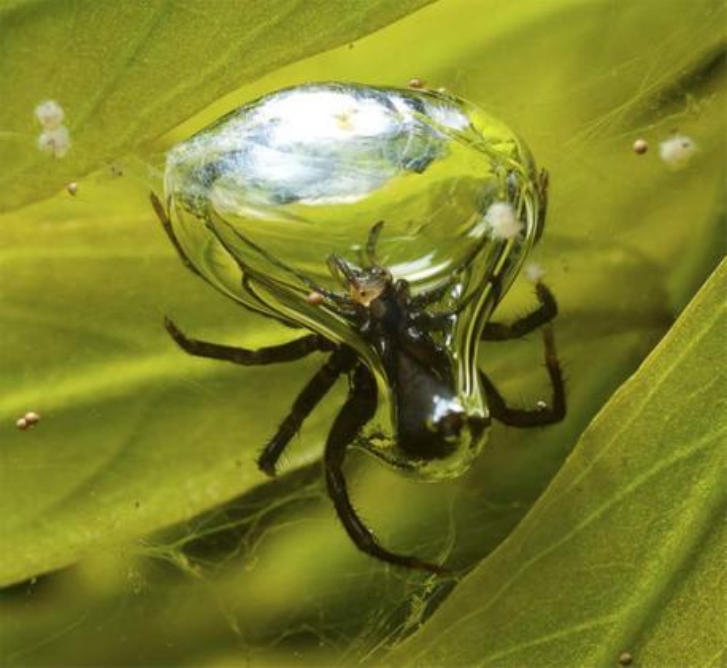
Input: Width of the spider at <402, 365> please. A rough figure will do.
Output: 2 centimeters
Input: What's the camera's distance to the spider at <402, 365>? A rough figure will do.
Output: 10 centimeters
